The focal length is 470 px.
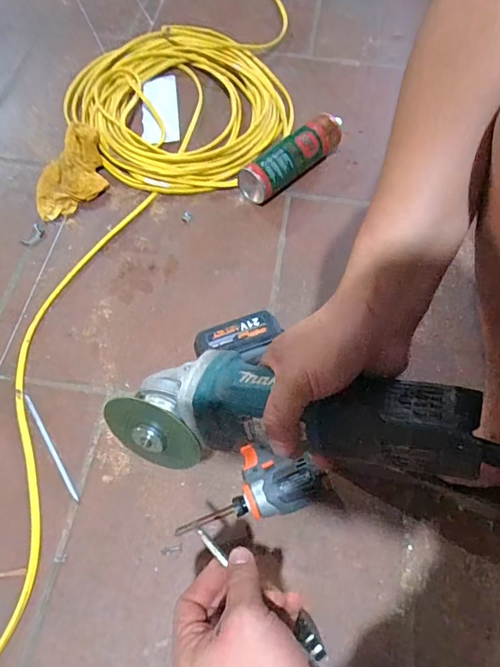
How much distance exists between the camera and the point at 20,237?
0.755 m

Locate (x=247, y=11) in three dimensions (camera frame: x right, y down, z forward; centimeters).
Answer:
(-0.5, -75.2, 108.7)

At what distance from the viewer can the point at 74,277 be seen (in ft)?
2.391

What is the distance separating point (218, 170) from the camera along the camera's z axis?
0.800 metres

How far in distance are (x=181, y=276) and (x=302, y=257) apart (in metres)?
0.196

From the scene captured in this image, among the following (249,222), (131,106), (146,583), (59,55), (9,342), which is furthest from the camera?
(59,55)

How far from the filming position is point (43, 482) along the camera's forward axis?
587 millimetres

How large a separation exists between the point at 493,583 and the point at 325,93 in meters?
0.863

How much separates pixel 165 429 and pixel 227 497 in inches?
9.32

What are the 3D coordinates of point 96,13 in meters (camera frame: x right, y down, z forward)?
(-0.357, -0.742, 1.079)

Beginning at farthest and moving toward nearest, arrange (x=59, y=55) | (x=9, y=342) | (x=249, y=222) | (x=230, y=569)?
1. (x=59, y=55)
2. (x=249, y=222)
3. (x=9, y=342)
4. (x=230, y=569)

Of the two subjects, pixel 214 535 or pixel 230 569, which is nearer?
pixel 230 569

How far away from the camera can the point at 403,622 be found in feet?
1.677

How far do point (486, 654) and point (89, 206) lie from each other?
0.822 m

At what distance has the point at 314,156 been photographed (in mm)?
803

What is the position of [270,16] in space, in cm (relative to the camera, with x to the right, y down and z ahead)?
(4.8, -74.2, 109.0)

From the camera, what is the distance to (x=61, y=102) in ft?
3.047

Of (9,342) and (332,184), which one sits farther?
(332,184)

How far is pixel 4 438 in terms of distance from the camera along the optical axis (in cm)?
61.2

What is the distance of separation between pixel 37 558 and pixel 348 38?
1085mm

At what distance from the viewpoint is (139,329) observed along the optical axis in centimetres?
68.4

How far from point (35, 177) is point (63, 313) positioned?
298 millimetres

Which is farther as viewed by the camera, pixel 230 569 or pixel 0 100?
pixel 0 100
